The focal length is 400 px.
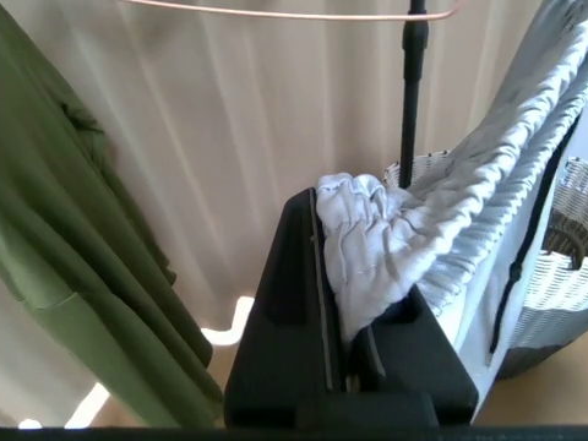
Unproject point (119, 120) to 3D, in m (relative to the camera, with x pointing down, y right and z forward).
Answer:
(-0.158, -0.275, 0.626)

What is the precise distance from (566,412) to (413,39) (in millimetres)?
823

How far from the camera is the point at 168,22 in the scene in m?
0.584

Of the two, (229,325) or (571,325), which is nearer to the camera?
(571,325)

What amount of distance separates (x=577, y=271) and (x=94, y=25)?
79.6 cm

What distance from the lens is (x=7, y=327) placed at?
73.3cm

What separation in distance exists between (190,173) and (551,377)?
2.914 ft

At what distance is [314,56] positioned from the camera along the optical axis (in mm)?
751

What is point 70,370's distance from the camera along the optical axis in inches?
34.67

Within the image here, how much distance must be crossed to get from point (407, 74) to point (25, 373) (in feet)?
2.979

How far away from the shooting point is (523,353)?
0.790 metres

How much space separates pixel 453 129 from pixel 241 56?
70.5cm

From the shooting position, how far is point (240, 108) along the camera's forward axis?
727mm

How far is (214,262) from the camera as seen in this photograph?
0.913 metres

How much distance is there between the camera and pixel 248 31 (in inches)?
25.77

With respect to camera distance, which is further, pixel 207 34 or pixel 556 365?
pixel 556 365

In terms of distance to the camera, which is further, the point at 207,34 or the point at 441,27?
the point at 441,27

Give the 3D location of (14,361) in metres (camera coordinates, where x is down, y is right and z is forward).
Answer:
(0.279, -0.551, 0.777)

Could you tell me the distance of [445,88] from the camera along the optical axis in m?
1.004

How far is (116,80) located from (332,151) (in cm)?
48.1

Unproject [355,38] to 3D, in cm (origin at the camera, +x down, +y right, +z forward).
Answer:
(-35.8, 12.2, 77.7)
